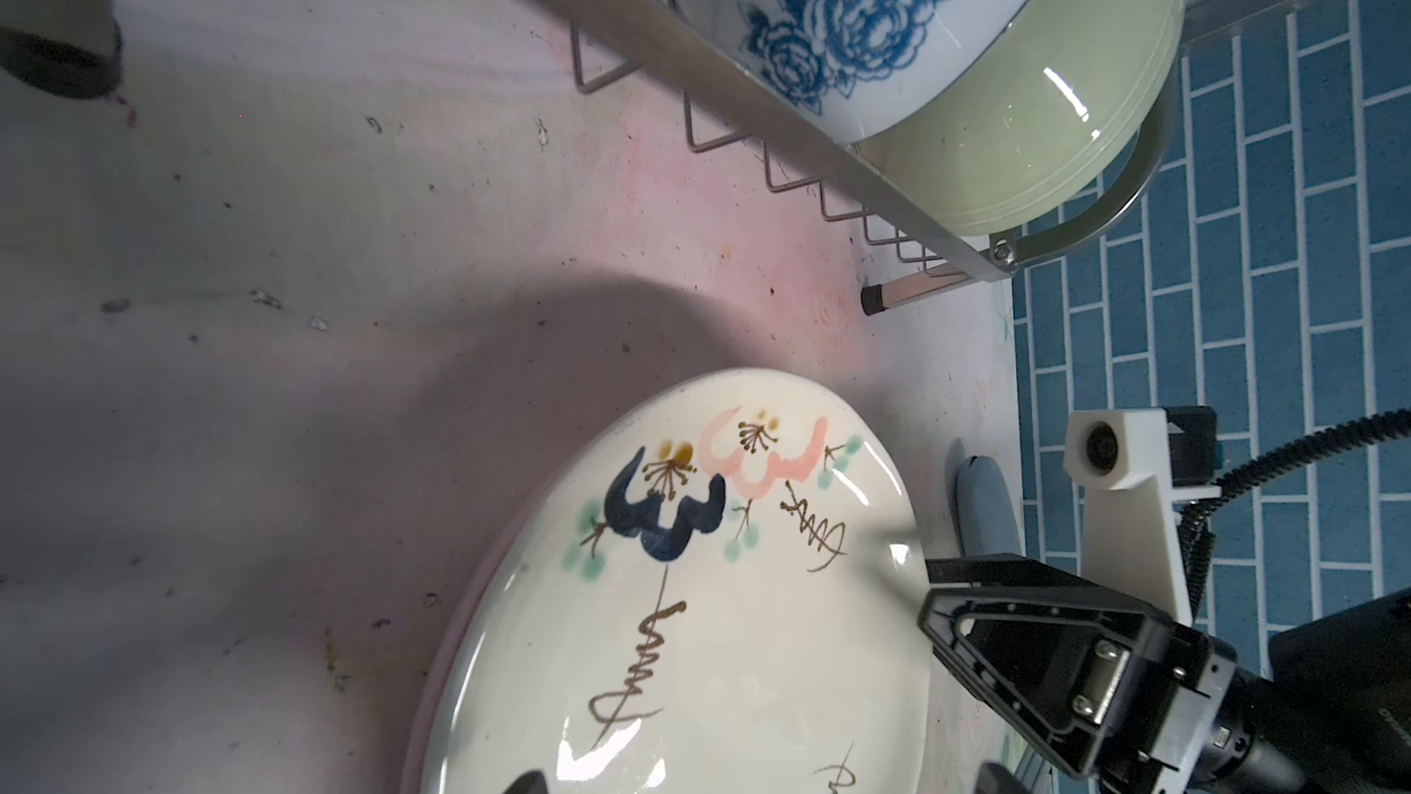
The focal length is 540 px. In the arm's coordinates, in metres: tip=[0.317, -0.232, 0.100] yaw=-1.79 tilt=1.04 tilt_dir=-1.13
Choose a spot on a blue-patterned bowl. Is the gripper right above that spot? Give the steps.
Blue-patterned bowl: pixel (857, 25)
Where the gripper would land: (524, 713)
Error right in the image: about 0.013 m
Error up in the image: about 0.134 m
Image right, in the arm's axes = (cos(yaw), sin(yaw)) = (cos(-1.79), sin(-1.79)) = (-0.217, -0.976)
Image up, in the arm's axes = (-sin(yaw), cos(yaw)) = (0.976, -0.217)
Move = error right * image right + error up * image up = 0.013 * (-0.217, -0.976) + 0.134 * (0.976, -0.217) = (0.128, -0.042) m
Goal = tip + move = (0.317, -0.232) + (0.128, -0.042) = (0.445, -0.274) m
Length of the move = sqrt(0.128^2 + (-0.042)^2) = 0.135 m
Lined up (within 0.02 m)? 0.135 >= 0.02, so no
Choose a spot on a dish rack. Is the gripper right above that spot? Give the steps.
Dish rack: pixel (630, 8)
Where the gripper would land: (524, 713)
Error right in the image: about -0.028 m, after correcting for the viewing angle (in raw pixels, the point is right of the landing spot)
Error up in the image: about 0.117 m
Image right, in the arm's axes = (cos(yaw), sin(yaw)) = (cos(-1.79), sin(-1.79)) = (-0.217, -0.976)
Image up, in the arm's axes = (-sin(yaw), cos(yaw)) = (0.976, -0.217)
Move = error right * image right + error up * image up = -0.028 * (-0.217, -0.976) + 0.117 * (0.976, -0.217) = (0.120, 0.002) m
Goal = tip + move = (0.317, -0.232) + (0.120, 0.002) = (0.437, -0.230) m
Length of the move = sqrt(0.120^2 + 0.002^2) = 0.120 m
Lined up (within 0.02 m)? 0.120 >= 0.02, so no
